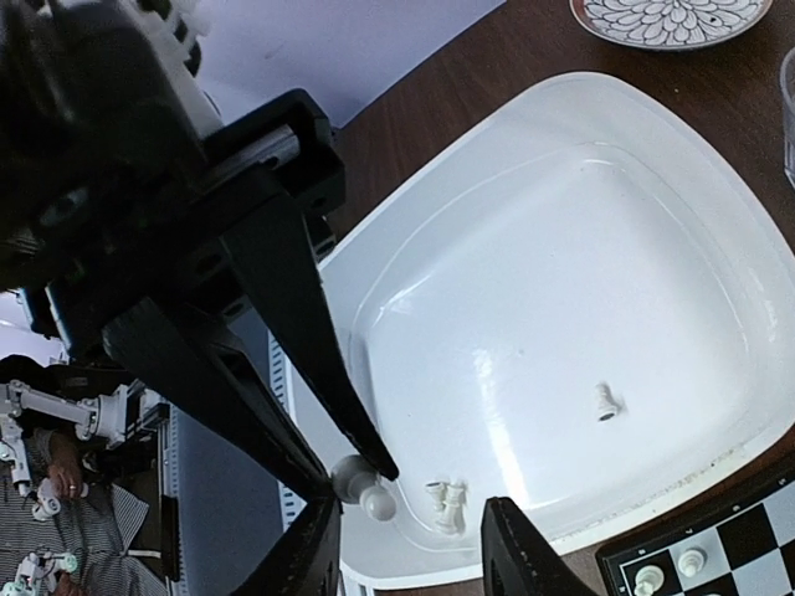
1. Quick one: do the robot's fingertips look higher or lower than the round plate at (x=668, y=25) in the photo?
lower
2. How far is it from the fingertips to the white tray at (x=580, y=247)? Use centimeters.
around 26.2cm
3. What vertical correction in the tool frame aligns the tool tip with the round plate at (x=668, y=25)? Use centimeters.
20.1cm up
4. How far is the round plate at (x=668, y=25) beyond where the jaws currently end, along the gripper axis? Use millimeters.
around 292mm
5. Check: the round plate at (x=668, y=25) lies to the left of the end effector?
no
